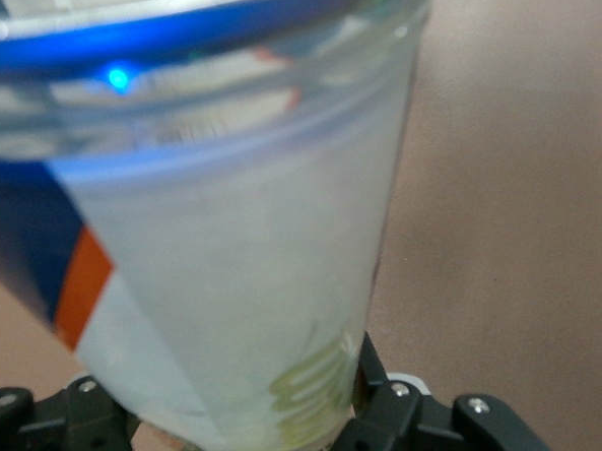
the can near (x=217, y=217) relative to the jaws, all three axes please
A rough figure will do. It needs 2 millimeters to the left, 68 millimeters up and 81 millimeters back.
